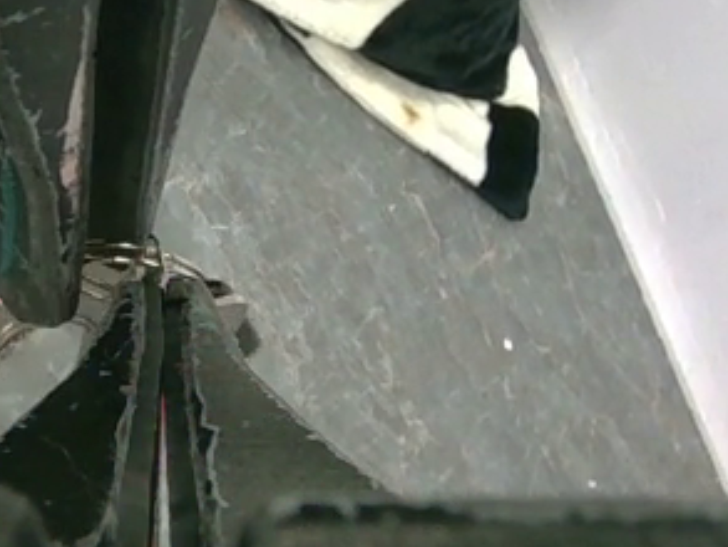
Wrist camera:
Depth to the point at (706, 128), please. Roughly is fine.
77 cm
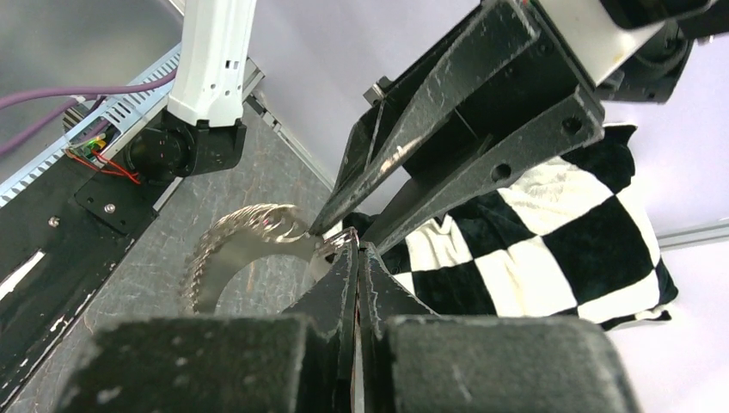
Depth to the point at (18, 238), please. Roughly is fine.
35 cm
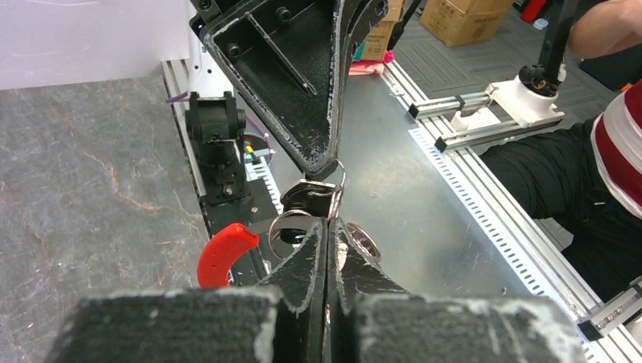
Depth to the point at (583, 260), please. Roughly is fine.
83 cm
